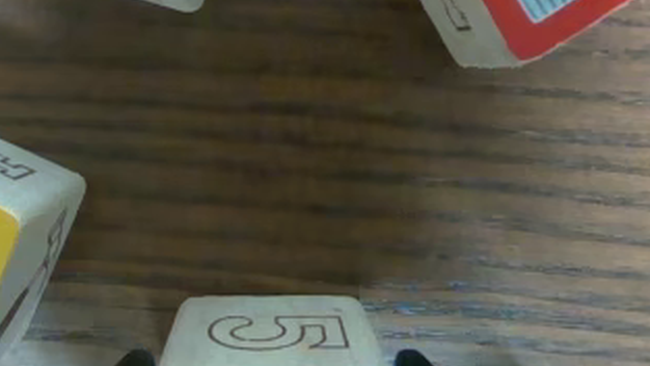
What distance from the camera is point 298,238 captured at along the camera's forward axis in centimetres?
11.2

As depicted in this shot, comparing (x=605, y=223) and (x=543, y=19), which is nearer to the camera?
(x=543, y=19)

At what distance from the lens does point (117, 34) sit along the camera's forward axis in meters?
0.105

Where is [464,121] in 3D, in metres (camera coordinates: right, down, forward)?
(0.022, -0.010, 0.112)

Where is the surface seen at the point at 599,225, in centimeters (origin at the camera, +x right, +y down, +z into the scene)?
(4.5, 0.7, 11.6)

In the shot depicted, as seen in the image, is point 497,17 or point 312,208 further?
point 312,208

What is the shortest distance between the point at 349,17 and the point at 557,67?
0.113 ft

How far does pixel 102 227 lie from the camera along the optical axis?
4.30 inches

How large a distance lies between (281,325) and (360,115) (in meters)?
0.036

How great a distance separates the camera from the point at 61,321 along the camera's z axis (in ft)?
0.364

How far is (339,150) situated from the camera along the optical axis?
111 mm

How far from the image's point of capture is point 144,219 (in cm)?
11.0

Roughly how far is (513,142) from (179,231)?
57mm

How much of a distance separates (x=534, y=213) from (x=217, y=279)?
0.054 m

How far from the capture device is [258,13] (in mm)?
106

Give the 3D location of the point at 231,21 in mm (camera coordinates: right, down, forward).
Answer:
(-15, -26, 106)

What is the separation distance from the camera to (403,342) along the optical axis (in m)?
0.116

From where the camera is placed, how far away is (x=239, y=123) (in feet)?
0.356

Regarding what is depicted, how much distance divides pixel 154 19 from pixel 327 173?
37 millimetres

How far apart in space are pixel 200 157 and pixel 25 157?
0.027 metres

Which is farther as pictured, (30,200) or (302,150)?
(302,150)
